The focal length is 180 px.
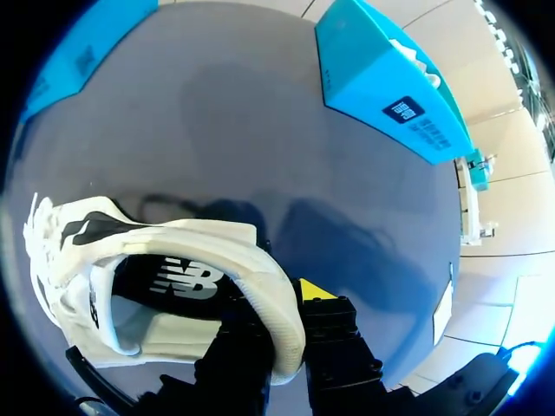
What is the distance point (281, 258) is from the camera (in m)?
0.19

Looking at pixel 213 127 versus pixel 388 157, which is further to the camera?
pixel 388 157

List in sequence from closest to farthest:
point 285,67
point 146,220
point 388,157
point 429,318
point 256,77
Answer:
point 146,220 < point 256,77 < point 285,67 < point 388,157 < point 429,318

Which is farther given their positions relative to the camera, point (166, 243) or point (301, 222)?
point (301, 222)

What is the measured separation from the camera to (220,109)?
17.2cm

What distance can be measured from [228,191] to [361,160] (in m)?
0.19

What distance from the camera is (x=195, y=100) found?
0.16m

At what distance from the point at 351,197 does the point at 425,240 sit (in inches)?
9.46

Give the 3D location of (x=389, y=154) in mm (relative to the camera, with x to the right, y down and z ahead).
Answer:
(179, -105, 280)

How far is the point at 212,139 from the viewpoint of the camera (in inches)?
6.59

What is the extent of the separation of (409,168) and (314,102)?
0.769ft

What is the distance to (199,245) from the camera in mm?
70

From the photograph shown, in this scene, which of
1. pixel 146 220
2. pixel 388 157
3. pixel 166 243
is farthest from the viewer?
pixel 388 157

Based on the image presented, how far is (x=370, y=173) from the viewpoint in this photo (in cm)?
25.1

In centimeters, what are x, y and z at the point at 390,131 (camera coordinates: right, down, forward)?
(18.1, -14.7, 26.8)

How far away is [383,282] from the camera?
0.807 feet

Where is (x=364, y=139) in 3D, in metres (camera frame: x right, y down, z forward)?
(0.119, -0.117, 0.256)

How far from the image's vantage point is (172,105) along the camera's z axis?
149mm

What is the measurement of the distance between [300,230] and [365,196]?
0.11 meters

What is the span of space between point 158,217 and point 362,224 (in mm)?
243

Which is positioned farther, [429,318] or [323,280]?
[429,318]

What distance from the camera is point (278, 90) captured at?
20.4cm

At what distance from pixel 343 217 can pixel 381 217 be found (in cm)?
7.6
